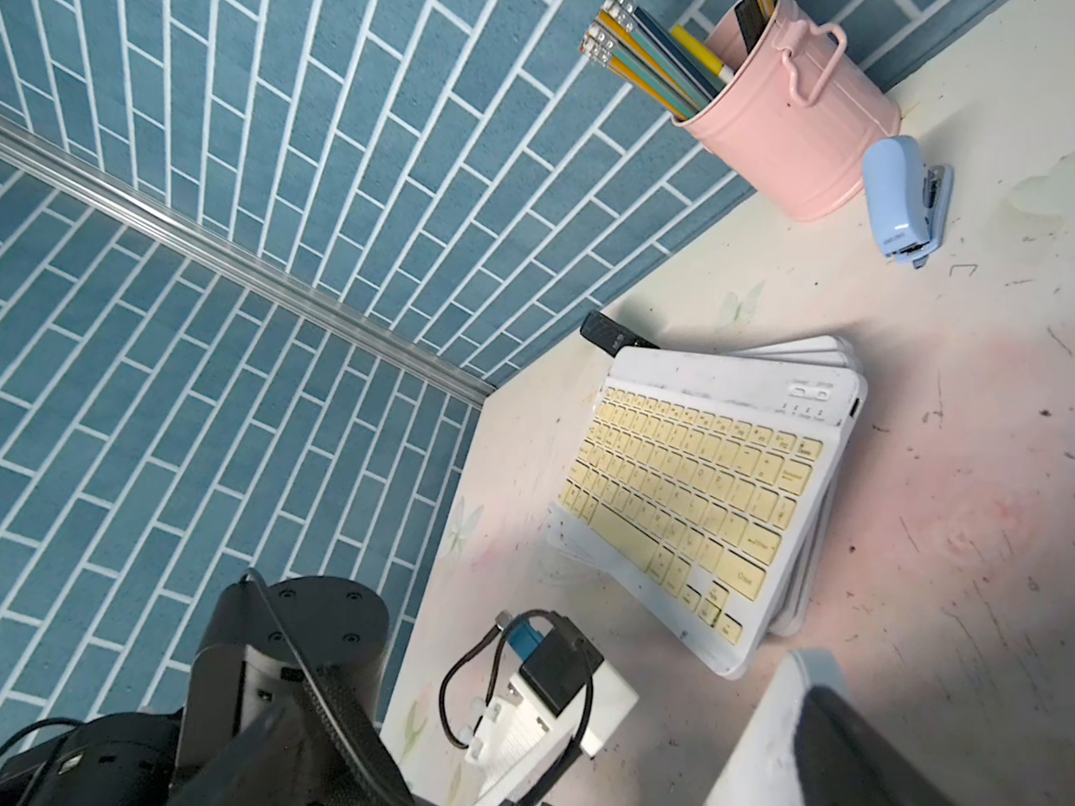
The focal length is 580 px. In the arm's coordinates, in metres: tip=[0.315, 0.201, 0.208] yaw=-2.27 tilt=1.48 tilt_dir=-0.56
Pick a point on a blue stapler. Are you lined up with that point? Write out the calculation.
Blue stapler: at (910, 190)
Going straight down, the gripper lands: below the picture
Gap right in the picture ≈ 0.102 m
Gap up in the picture ≈ 0.258 m
Picture right, in the arm's axes = (cos(yaw), sin(yaw)) = (cos(-2.27), sin(-2.27)) = (-0.644, -0.765)
Picture up, in the arm's axes = (-sin(yaw), cos(yaw)) = (0.765, -0.644)
Move = gap right × picture right + gap up × picture up = 0.102 × (-0.644, -0.765) + 0.258 × (0.765, -0.644) = (0.132, -0.244) m
Target = tip + move = (0.315, 0.201) + (0.132, -0.244) = (0.447, -0.043) m
Length of the move = √(0.132² + (-0.244)²) = 0.277 m
Lined up (within 0.02 m)? 0.277 ≥ 0.02, so no
